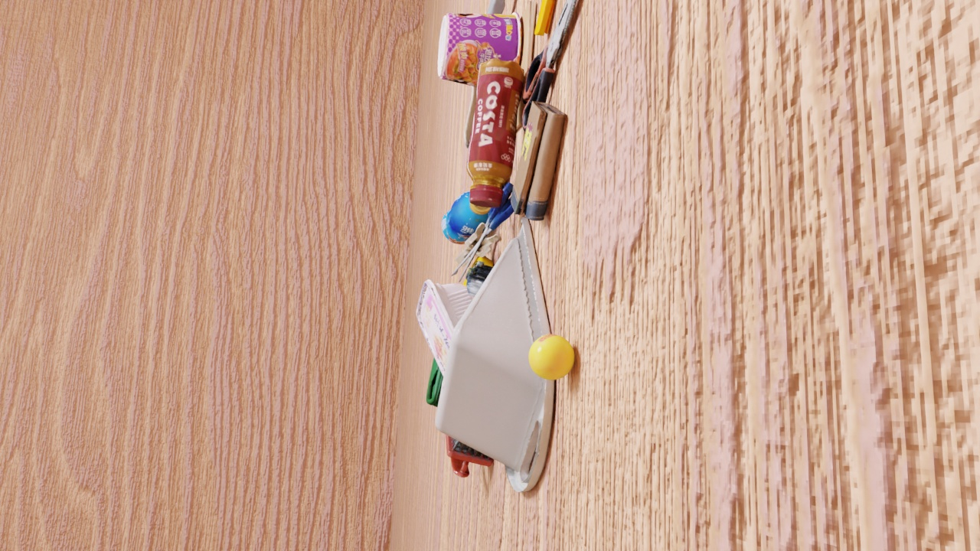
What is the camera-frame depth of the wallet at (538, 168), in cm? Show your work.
Edge pixels: (549, 104), (525, 216)
Physical span parallel to the image plane ≈ 12.3 cm
Span in pixels = √((549 - 525)² + (216 - 104)²) = 115 px
Focal length ≈ 700 px
Distance = focal length × physical span / span in pixels = 700 × 12.3 / 115 = 74.9 cm
